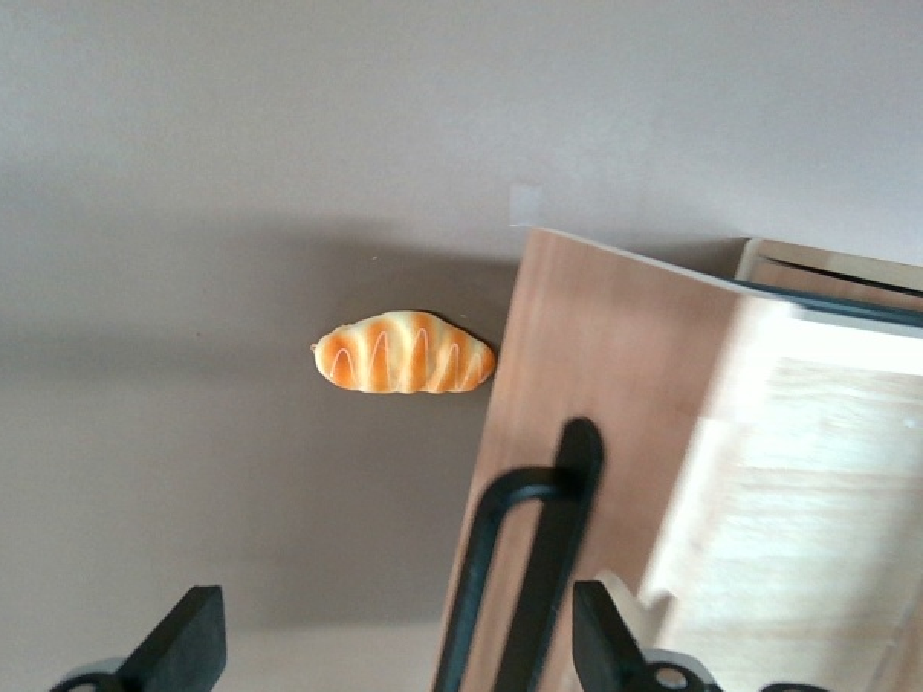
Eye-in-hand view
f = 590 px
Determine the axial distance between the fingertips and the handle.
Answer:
about 4 cm
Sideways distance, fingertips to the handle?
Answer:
right 3 cm
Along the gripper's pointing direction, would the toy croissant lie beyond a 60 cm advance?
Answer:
no
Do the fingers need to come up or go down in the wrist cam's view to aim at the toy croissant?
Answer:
up
